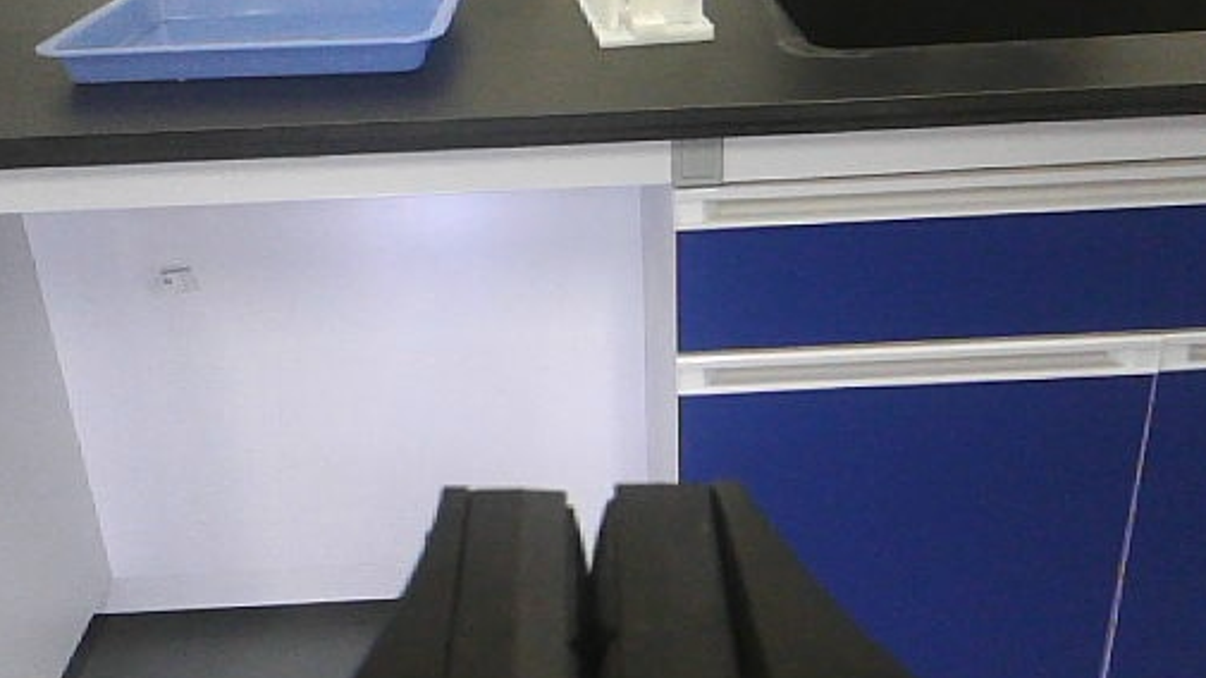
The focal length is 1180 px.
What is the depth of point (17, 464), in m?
1.237
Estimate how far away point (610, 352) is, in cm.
135.1
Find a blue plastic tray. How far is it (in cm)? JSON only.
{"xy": [388, 13], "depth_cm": 114.7}
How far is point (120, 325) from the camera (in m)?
1.319
